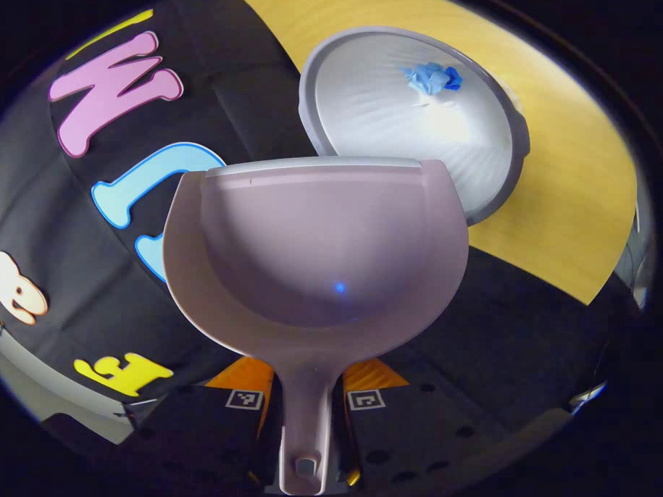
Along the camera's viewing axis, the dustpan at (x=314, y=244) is 15.3 centimeters out.
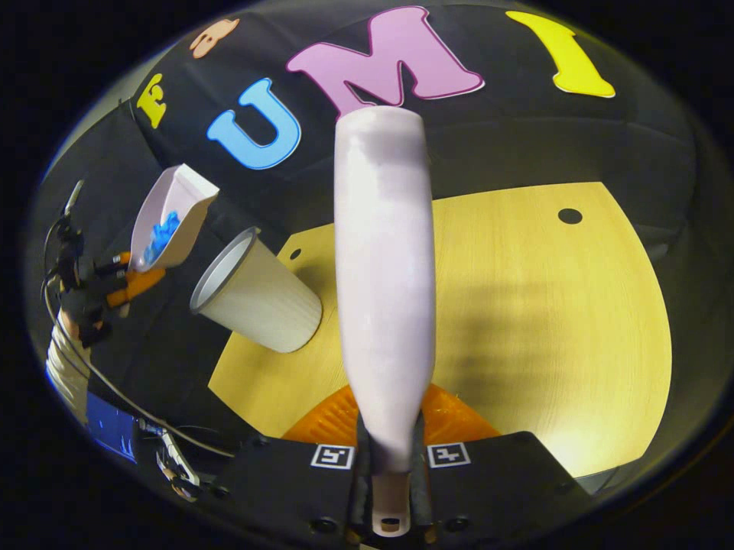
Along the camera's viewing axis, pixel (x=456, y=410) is 9.1 centimeters out.
